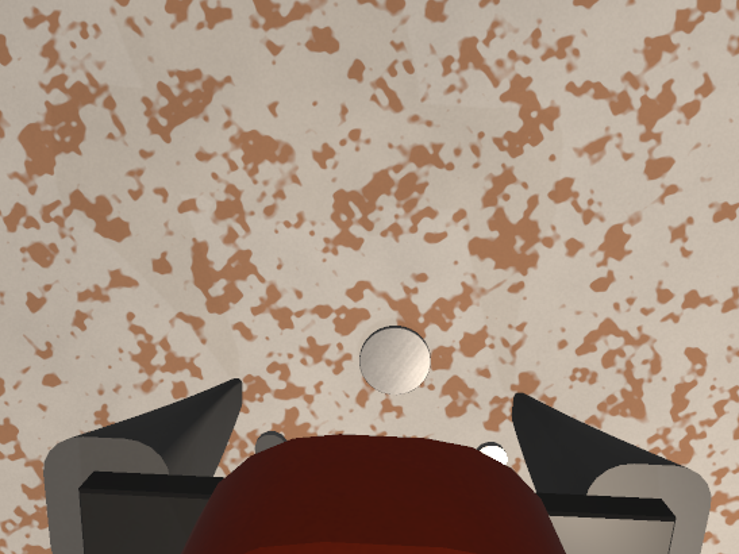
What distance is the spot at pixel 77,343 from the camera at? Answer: 15.2 cm
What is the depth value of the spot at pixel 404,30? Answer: 13.5 cm
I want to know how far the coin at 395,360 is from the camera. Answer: 14.9 cm
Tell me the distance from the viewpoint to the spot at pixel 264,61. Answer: 13.7 cm
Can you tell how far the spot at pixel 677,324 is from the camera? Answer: 14.7 cm
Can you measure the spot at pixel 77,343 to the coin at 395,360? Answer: 8.4 cm
